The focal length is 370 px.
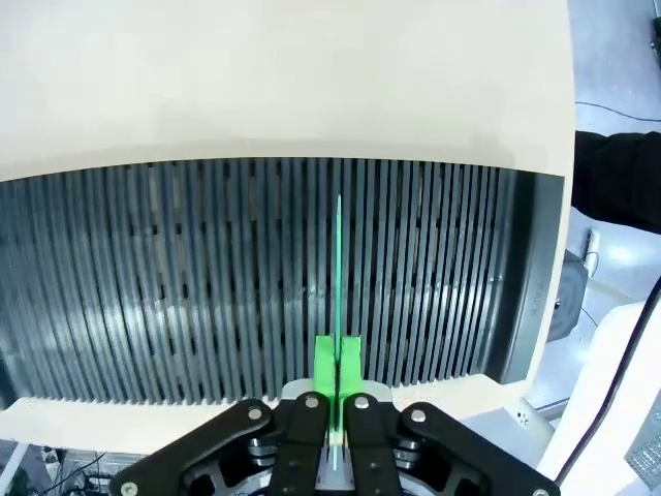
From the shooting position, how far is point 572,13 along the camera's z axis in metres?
1.106

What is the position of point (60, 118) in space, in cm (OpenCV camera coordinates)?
(-19.0, -9.8, 19.7)

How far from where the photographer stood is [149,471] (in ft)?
0.232

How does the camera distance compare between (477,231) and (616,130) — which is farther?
(616,130)

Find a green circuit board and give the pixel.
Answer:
(339, 259)

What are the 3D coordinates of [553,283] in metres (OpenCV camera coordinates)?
(0.221, 0.026, 0.321)

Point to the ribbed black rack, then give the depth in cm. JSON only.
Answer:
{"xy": [155, 289], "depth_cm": 22.5}

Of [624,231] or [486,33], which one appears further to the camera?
[624,231]

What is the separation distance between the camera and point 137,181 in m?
0.205

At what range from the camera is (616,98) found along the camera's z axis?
1.265 m

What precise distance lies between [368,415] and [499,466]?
3.9 centimetres

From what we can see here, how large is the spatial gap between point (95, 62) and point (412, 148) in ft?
0.778

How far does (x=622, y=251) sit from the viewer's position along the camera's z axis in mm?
1536

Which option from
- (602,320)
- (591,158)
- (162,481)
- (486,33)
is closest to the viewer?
(162,481)

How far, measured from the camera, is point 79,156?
0.686 feet

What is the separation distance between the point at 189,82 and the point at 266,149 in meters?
0.071

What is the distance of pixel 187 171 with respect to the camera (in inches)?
8.28

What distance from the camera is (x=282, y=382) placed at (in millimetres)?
267

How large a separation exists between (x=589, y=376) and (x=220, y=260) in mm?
479
